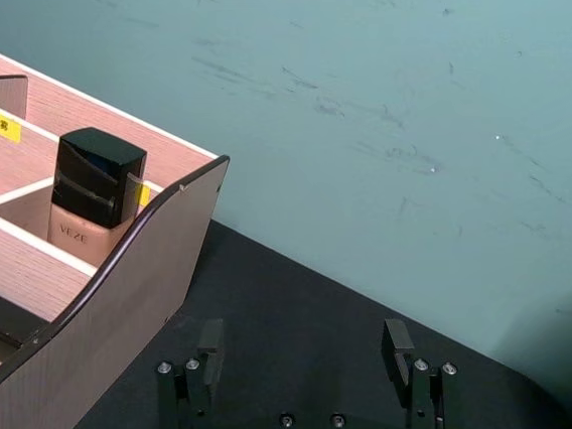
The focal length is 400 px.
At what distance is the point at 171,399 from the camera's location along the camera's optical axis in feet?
0.414

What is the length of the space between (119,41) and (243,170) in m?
0.198

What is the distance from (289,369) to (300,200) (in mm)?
184

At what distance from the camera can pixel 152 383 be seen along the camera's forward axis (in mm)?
264

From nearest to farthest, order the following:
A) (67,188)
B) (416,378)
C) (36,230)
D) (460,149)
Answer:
1. (416,378)
2. (67,188)
3. (36,230)
4. (460,149)

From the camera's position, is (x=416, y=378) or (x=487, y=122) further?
(x=487, y=122)

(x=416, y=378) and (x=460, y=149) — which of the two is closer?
(x=416, y=378)

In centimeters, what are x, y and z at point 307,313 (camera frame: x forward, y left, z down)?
(37.7, -2.0, 9.4)

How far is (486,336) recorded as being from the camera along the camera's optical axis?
0.432 meters

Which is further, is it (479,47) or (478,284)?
(478,284)

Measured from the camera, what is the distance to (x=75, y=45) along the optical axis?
449 mm

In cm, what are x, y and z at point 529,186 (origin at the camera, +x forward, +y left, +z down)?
(36.5, -22.6, -2.6)

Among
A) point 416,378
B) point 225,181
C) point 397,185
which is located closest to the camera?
point 416,378

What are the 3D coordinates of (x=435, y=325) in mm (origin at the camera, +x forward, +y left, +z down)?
(444, -167, 124)

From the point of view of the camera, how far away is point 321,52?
0.375m

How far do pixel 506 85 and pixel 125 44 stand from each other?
0.387 meters

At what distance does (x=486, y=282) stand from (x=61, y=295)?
386 mm

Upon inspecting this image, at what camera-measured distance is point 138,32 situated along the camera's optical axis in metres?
0.421

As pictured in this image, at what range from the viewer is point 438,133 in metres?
0.371

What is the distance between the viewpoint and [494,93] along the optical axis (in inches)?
13.60

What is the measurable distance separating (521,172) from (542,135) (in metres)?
0.037

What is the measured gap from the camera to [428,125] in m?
0.371

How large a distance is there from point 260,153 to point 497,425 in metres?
0.338
